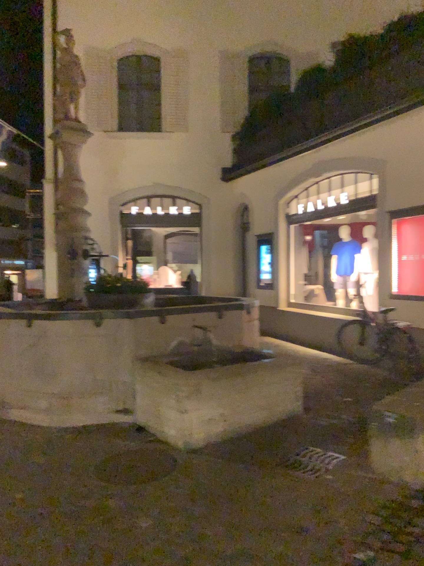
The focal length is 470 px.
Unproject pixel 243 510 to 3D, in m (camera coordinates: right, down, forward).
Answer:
(0.20, 1.47, 2.96)

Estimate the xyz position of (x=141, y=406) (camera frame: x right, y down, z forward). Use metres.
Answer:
(-0.63, 1.18, 4.29)

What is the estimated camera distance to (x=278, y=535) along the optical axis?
2.69 meters

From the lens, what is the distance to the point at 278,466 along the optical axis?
3.59 meters

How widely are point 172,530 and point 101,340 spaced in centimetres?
228

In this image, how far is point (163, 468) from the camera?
3.57 meters

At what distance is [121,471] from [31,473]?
2.27ft

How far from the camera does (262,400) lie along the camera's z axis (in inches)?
171

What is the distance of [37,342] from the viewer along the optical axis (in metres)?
4.66

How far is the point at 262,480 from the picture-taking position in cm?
338

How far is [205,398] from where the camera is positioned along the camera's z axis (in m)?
4.02

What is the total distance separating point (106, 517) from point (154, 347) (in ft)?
6.97

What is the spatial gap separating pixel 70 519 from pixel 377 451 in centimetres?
235

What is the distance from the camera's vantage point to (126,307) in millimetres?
4770

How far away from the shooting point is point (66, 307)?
15.4 ft

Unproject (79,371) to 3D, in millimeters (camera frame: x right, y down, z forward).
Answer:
(-1304, 937, 4680)

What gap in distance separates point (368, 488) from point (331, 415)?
1.32 metres
